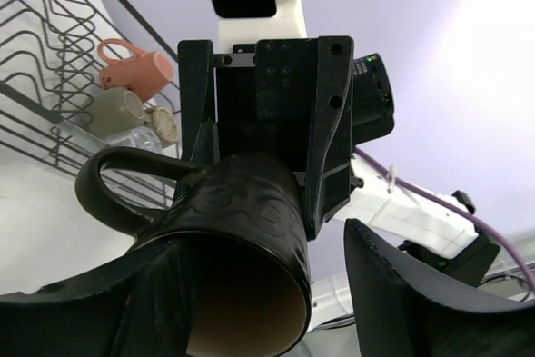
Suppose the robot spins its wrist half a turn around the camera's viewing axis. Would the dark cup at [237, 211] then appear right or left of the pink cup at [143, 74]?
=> left
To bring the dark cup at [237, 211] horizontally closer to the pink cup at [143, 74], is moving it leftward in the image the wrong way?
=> no
